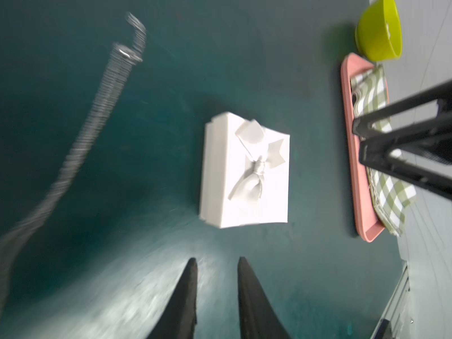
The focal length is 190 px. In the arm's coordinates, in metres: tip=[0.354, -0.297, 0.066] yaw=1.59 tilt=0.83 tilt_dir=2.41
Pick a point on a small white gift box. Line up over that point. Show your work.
Small white gift box: at (244, 194)
Where the gripper would land: (174, 244)
Offset right in the picture ≈ 0.035 m
Offset up in the picture ≈ 0.033 m
Picture right, in the arm's axes = (cos(yaw), sin(yaw)) = (cos(1.59), sin(1.59)) = (-0.019, 1.000)
Picture up, in the arm's axes = (-sin(yaw), cos(yaw)) = (-1.000, -0.019)
Move = offset right · picture right + offset up · picture up = 0.035 · (-0.019, 1.000) + 0.033 · (-1.000, -0.019) = (-0.034, 0.034) m
New position = tip + move = (0.354, -0.297) + (-0.034, 0.034) = (0.320, -0.263) m
Length of the move = √((-0.034)² + 0.034²) = 0.048 m
Lined up to begin with (within 0.02 m)? 0.048 ≥ 0.02, so no
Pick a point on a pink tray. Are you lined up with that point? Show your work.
Pink tray: at (370, 226)
Where the gripper would land: (174, 244)
Offset right in the picture ≈ 0.382 m
Offset up in the picture ≈ -0.036 m (measured parallel to the ground, though from here the point appears above the landing spot)
Picture right, in the arm's axes = (cos(yaw), sin(yaw)) = (cos(1.59), sin(1.59)) = (-0.019, 1.000)
Picture up, in the arm's axes = (-sin(yaw), cos(yaw)) = (-1.000, -0.019)
Move = offset right · picture right + offset up · picture up = 0.382 · (-0.019, 1.000) + (-0.036) · (-1.000, -0.019) = (0.029, 0.383) m
New position = tip + move = (0.354, -0.297) + (0.029, 0.383) = (0.383, 0.086) m
Length of the move = √(0.029² + 0.383²) = 0.384 m
Lined up (within 0.02 m)? 0.384 ≥ 0.02, so no
